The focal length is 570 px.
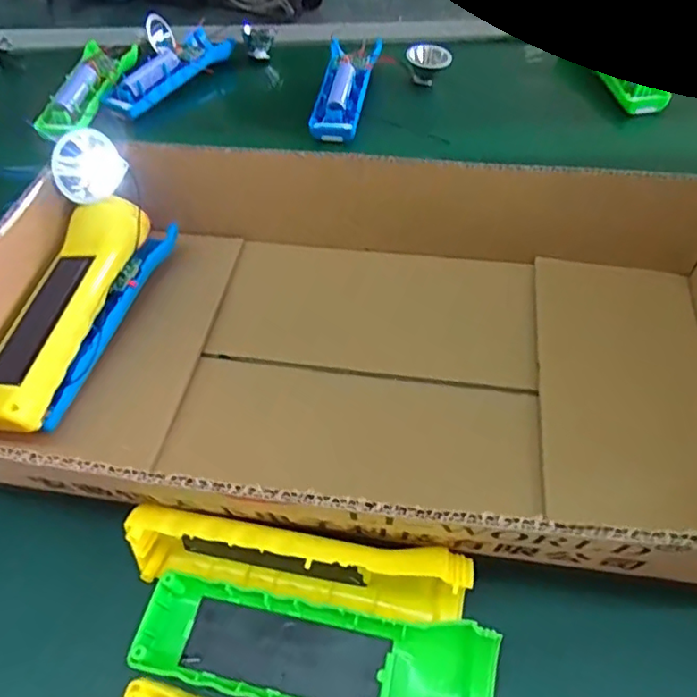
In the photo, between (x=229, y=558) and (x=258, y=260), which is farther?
(x=258, y=260)

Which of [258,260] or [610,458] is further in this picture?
[258,260]

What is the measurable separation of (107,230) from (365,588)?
0.254 meters

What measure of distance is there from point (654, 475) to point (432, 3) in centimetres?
59.6

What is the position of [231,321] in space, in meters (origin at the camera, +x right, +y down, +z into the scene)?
(-0.076, -0.018, 0.374)

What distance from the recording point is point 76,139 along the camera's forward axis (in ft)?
1.132

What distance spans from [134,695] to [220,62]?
1.847ft

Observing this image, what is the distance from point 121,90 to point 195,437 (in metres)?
0.383

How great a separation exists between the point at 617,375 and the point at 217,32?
0.511 m

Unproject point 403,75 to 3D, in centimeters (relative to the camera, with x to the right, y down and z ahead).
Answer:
(5.4, -27.0, 56.8)

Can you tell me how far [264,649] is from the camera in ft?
0.849

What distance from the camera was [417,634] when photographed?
0.250m

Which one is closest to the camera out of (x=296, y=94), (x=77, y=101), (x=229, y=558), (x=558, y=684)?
(x=558, y=684)

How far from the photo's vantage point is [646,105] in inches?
20.33

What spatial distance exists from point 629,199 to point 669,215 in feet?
0.088

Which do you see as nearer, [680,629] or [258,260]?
[680,629]

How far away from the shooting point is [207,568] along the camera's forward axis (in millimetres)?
284

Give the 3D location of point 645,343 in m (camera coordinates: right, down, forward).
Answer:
(0.179, -0.003, 0.345)

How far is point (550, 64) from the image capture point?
1.980 feet

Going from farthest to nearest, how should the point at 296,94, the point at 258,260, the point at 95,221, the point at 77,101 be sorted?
the point at 296,94
the point at 77,101
the point at 258,260
the point at 95,221

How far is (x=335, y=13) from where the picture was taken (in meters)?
0.652

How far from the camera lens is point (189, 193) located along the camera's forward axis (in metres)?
0.379

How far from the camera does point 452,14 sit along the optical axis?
0.646 metres
